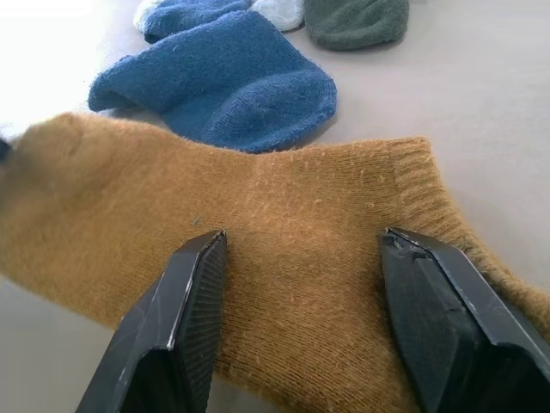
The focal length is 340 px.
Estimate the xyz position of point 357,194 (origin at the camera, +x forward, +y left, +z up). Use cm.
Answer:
(10.8, -2.8, 0.4)

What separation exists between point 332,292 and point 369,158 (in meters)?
0.05

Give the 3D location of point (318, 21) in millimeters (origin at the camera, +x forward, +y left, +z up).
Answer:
(214, -31, 117)

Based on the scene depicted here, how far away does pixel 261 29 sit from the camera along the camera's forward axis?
181 mm

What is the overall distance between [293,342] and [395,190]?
0.180ft

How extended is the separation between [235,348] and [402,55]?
17.6 cm

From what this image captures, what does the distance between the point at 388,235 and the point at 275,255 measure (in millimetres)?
33

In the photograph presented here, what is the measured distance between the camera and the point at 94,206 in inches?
4.66

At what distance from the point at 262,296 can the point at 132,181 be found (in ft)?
0.21

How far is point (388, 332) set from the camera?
84mm

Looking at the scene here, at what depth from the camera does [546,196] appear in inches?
4.29

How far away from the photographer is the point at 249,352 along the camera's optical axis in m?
0.09

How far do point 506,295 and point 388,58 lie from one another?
15.2 cm

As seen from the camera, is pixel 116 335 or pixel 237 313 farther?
pixel 237 313

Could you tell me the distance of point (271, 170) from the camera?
0.396ft

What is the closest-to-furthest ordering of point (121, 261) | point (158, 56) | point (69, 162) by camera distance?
point (121, 261) → point (69, 162) → point (158, 56)

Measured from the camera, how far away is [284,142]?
0.463 ft

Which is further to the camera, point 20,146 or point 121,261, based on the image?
point 20,146

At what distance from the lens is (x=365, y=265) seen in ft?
0.32

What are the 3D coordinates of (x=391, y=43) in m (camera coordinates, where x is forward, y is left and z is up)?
(0.196, -0.071, 0.095)

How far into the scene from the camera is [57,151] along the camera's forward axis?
0.13 meters

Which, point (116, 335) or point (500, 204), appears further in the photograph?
point (500, 204)

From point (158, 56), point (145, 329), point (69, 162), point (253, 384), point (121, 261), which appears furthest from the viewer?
point (158, 56)
